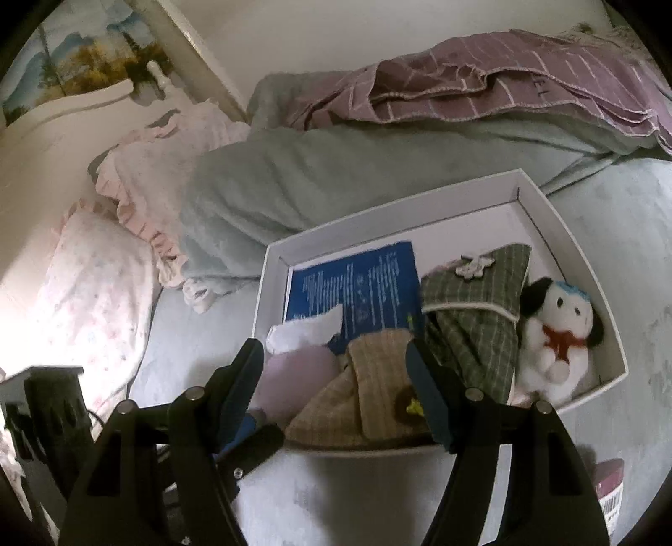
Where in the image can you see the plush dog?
(554, 336)

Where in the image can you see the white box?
(567, 235)

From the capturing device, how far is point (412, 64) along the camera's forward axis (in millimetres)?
512

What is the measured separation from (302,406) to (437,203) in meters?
0.200

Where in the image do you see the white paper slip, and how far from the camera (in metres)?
(307, 332), 0.212 metres

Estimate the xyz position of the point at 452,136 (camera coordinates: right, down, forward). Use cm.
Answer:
(10.5, -12.5, 18.7)

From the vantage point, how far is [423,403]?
0.088 metres

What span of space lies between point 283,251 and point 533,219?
0.251 metres

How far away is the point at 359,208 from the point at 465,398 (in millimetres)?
200

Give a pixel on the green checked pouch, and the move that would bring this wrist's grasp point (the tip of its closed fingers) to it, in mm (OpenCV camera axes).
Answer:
[483,319], offset (78, -14, -10)

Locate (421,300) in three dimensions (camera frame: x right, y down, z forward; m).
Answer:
(0.055, 0.015, 0.153)

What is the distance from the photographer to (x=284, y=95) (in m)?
0.520

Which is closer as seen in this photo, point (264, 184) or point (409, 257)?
point (409, 257)

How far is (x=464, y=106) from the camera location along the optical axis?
0.175 metres

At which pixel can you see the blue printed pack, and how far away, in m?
(356,285), 0.227 m

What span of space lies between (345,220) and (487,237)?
0.431ft

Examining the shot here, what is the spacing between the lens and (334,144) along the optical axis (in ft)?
0.790

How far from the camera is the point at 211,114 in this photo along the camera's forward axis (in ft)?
2.489

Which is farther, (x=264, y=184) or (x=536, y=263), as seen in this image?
(x=264, y=184)

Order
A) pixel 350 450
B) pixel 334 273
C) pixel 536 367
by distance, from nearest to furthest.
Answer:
pixel 536 367 → pixel 350 450 → pixel 334 273

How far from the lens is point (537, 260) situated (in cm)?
16.2

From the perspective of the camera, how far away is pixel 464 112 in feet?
0.571
